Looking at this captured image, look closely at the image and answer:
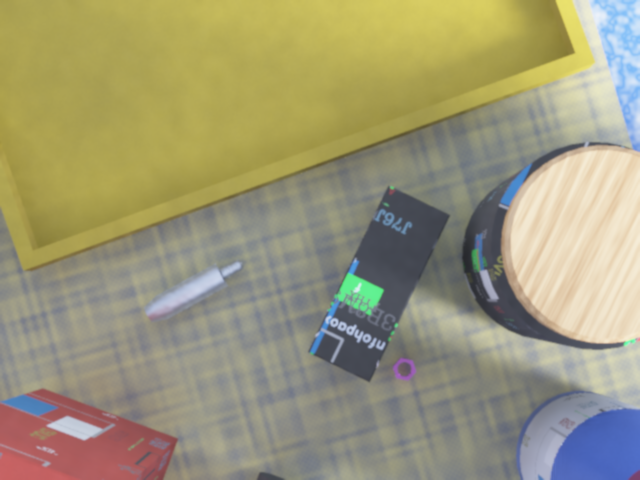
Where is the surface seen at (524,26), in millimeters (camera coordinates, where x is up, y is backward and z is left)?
(101, -703, -97)

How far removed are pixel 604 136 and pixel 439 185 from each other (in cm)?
8.2

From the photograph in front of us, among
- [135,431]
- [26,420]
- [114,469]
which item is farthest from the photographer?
[135,431]

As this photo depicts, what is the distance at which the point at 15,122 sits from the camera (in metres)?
0.703

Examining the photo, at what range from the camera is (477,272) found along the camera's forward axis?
2.077ft

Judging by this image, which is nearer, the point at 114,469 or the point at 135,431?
the point at 114,469

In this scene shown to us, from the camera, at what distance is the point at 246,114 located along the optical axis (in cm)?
70.3

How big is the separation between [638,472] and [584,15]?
0.262 meters

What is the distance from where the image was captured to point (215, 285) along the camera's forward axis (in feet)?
2.269

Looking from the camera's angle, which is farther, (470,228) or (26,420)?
(470,228)

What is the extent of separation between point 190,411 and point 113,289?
0.224ft

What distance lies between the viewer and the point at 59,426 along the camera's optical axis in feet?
1.980

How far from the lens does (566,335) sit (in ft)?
1.805

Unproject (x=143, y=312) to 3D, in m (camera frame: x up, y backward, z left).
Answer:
(-0.034, -0.703, 0.084)

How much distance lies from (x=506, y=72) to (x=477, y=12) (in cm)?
3.2

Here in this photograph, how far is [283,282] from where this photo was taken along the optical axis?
27.66 inches

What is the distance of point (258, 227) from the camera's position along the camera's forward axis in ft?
2.308
